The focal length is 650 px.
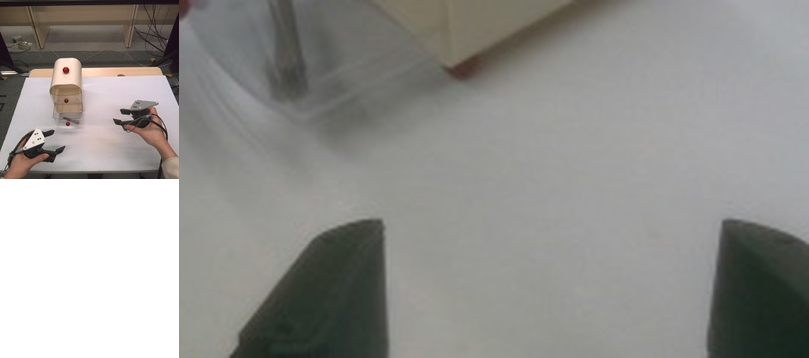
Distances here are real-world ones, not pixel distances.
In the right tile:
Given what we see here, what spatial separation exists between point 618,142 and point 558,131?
0.024 metres

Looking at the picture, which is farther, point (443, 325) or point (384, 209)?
point (384, 209)

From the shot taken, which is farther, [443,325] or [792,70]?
[792,70]

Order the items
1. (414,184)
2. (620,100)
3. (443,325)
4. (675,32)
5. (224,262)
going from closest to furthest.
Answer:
(443,325)
(224,262)
(414,184)
(620,100)
(675,32)

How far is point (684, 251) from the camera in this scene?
8.81 inches

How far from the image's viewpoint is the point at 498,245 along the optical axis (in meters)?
0.229

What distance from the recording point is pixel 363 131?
27.2 centimetres

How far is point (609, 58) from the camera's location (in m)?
0.296

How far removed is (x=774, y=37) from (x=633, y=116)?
8.5 centimetres

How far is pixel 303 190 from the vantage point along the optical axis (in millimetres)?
251

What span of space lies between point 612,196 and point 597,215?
10 millimetres

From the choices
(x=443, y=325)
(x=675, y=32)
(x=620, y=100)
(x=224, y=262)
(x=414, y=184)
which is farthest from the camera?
(x=675, y=32)

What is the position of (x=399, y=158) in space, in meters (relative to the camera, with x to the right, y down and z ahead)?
(-0.037, -0.008, 0.260)

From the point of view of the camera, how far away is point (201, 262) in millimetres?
229

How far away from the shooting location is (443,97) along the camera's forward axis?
0.284 metres

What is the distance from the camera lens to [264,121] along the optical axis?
0.279 m

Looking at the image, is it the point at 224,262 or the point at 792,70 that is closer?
the point at 224,262

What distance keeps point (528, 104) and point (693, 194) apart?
79mm

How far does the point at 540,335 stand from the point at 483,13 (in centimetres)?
13.0

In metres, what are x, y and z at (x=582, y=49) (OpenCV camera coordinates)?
(0.040, -0.058, 0.301)

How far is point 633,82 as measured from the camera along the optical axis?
284 mm

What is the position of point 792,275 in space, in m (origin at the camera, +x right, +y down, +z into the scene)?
(0.037, 0.012, 0.080)

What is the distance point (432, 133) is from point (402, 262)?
0.064 metres
